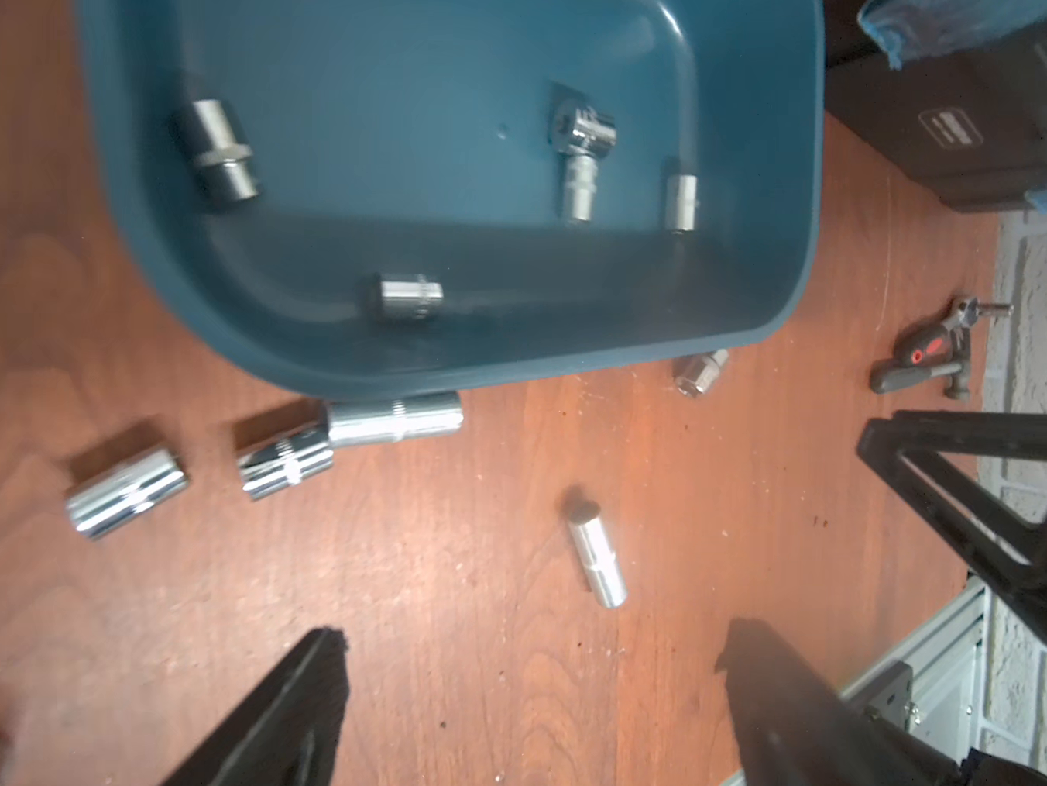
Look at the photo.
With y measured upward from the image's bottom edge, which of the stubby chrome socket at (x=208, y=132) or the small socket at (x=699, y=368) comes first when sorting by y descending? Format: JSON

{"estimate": "the stubby chrome socket"}

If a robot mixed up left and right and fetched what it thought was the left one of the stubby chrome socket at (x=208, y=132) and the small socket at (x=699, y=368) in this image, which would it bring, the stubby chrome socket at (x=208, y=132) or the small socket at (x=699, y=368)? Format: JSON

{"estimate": "the small socket"}

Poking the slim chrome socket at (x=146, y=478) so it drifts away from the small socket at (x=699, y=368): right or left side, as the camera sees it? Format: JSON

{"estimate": "right"}

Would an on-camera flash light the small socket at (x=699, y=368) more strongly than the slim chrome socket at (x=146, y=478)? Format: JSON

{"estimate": "no"}

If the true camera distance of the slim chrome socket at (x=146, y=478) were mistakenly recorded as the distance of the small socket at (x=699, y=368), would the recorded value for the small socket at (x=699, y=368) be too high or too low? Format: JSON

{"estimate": "too low"}

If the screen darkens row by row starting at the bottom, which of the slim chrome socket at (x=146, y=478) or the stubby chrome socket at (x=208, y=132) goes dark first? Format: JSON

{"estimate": "the slim chrome socket"}

